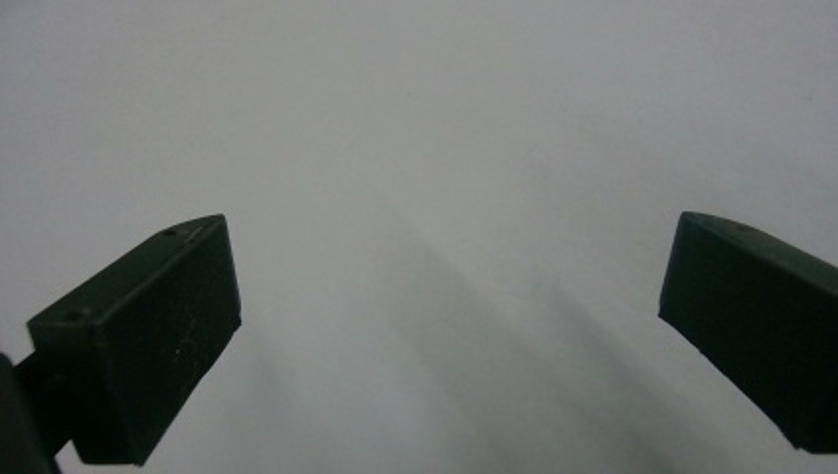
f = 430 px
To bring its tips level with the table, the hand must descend 3.0 cm.
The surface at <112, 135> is 0.0 cm above the table.
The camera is 13.4 cm above the table.
